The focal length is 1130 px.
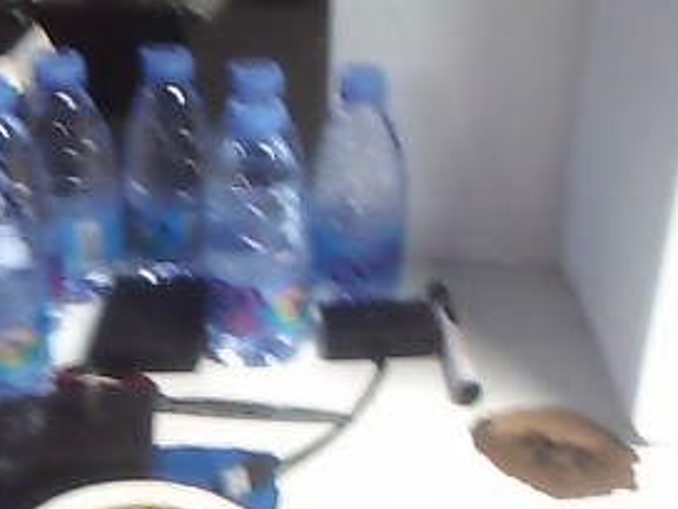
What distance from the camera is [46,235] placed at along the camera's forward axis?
716 millimetres

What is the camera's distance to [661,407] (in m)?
0.63

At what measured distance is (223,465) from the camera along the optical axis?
0.60 meters

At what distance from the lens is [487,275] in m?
0.84

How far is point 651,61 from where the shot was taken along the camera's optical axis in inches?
24.64

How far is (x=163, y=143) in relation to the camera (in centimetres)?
78.5

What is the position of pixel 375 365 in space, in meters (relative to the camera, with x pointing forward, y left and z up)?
(0.724, -0.023, -0.071)

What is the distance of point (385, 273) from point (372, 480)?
0.694 ft

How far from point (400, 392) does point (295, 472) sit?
0.10 meters

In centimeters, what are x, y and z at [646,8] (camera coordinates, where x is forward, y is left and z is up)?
(64.3, -17.3, 13.7)

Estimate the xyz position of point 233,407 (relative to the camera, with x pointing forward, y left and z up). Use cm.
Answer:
(67.9, 6.4, -9.2)

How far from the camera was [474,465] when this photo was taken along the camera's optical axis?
62.8 centimetres

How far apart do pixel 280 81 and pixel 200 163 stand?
0.09 m

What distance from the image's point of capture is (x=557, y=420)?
0.67 meters

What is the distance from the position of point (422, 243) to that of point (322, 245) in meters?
0.11

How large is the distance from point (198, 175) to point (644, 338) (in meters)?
0.33

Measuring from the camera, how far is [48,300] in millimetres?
744
